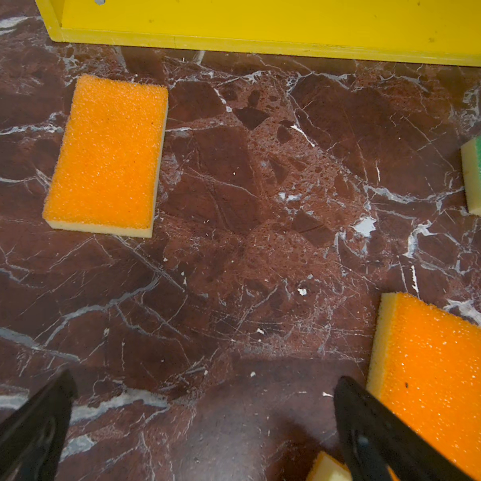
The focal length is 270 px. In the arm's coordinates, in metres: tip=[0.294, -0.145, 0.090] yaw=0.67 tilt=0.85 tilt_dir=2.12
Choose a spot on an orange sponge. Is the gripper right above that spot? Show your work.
Orange sponge: pixel (108, 153)
Going straight down, the gripper lands at: (185, 374)
Error right in the picture ≈ -0.058 m
Error up in the picture ≈ 0.136 m
Picture right, in the arm's axes = (cos(yaw), sin(yaw)) = (cos(0.67), sin(0.67)) = (0.784, 0.621)
Picture up, in the arm's axes = (-sin(yaw), cos(yaw)) = (-0.621, 0.784)
Move = error right × picture right + error up × picture up = -0.058 × (0.784, 0.621) + 0.136 × (-0.621, 0.784) = (-0.130, 0.071) m
Goal = tip + move = (0.294, -0.145) + (-0.130, 0.071) = (0.164, -0.074) m
Length of the move = √((-0.130)² + 0.071²) = 0.148 m
Lined up (within 0.02 m)? 0.148 ≥ 0.02, so no
